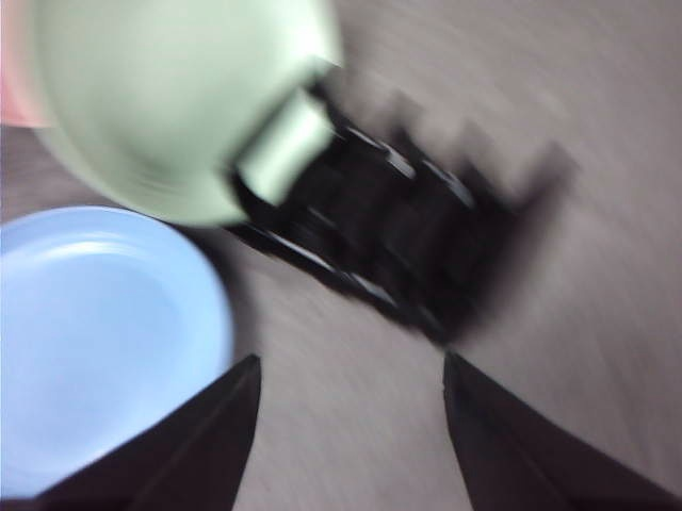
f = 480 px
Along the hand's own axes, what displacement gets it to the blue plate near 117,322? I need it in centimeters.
14.5 to the left, 7.6 down and 16.1 forward
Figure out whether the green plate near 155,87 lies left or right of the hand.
left
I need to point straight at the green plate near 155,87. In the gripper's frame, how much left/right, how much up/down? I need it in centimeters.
11.8 to the left and 6.0 up
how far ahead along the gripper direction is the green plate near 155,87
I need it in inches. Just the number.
8.1
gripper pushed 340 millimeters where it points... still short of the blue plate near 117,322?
No.
